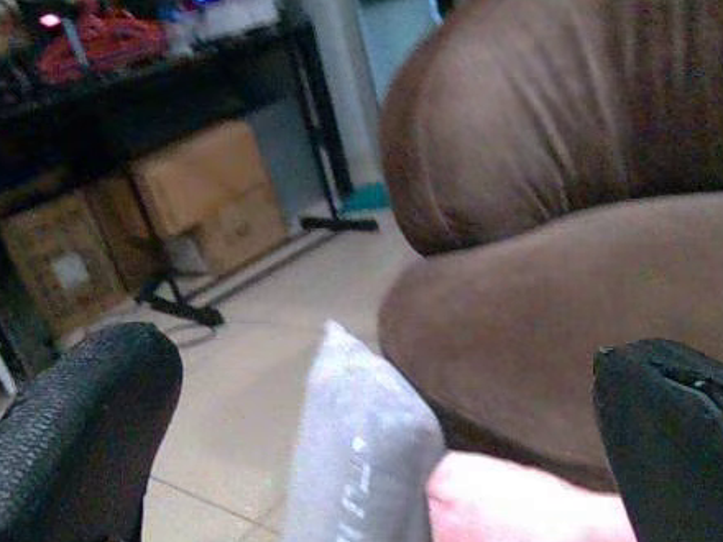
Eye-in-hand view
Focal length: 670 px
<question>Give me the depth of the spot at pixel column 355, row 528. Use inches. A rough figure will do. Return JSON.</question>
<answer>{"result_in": 25}</answer>
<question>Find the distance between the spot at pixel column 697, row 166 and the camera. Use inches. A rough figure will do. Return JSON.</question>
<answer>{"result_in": 35}</answer>
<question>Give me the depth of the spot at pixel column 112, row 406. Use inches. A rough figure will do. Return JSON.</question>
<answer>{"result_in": 3}</answer>
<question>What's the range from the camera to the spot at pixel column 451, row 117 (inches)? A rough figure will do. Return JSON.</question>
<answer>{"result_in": 34}</answer>
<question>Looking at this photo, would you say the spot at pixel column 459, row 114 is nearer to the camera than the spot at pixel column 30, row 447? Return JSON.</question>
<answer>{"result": false}</answer>
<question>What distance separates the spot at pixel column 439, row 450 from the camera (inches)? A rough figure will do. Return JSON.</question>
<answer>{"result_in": 24}</answer>
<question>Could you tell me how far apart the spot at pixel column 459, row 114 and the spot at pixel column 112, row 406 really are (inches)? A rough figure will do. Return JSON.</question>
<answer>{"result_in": 33}</answer>
